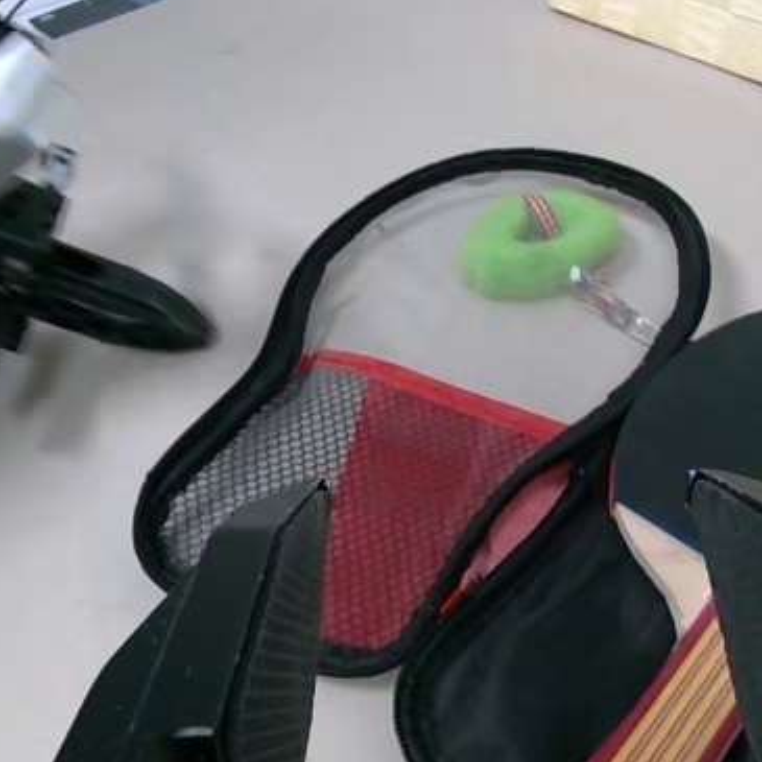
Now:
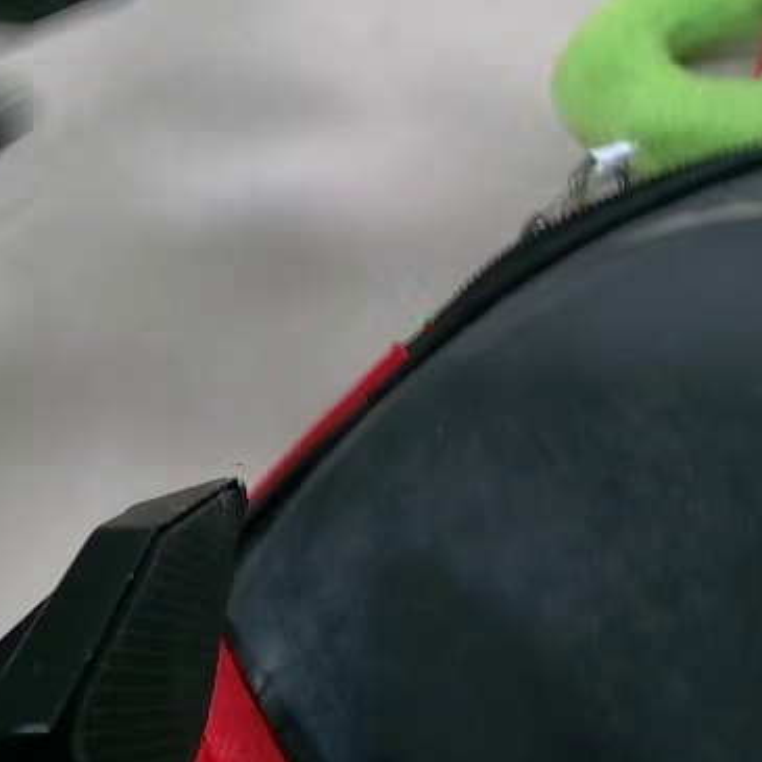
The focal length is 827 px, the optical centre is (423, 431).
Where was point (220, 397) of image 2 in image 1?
[465, 314]
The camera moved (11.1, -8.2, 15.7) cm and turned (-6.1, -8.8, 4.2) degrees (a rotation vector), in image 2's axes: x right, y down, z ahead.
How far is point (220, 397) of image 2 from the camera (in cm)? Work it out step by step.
Match in image 1: (465, 314)
Lens distortion: small
Without the rotation = (465, 314) rotated by (6.1, 8.8, -4.2) degrees = (584, 211)
Shift in x = 584 - 220 = 364 px
Pixels from centre = 584 - 423 = 161 px
Depth = (focal length * move right - pixels from centre * move ahead) / shift = (827 * 11.1 - 161 * 15.7) / 364 = (9179.7 - 2527.7) / 364 = 6652 / 364 = 18.3 cm
